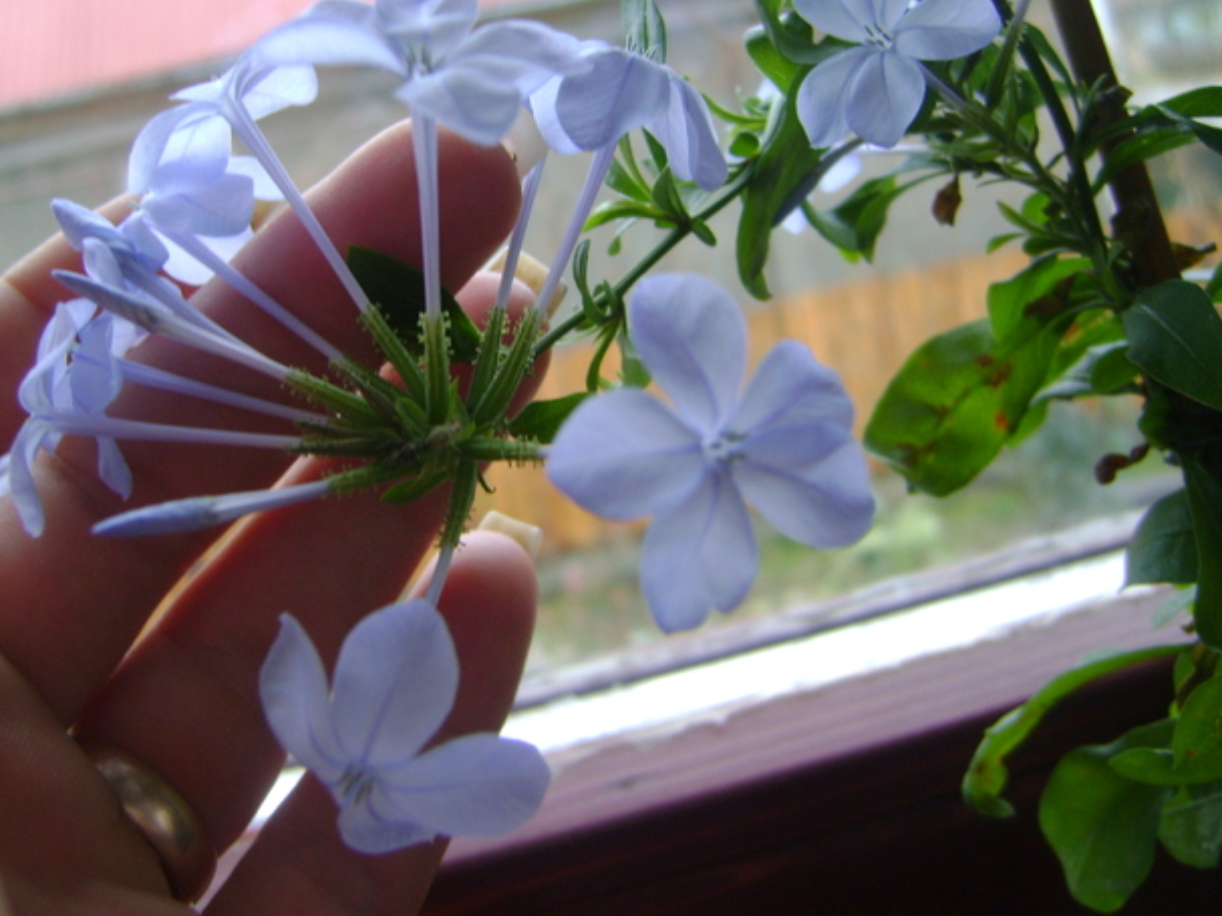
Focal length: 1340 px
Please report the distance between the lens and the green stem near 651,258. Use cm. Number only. 15.9
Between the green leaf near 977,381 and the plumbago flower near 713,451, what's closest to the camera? plumbago flower
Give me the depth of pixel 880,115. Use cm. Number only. 14.7
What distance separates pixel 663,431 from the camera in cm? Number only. 12.3
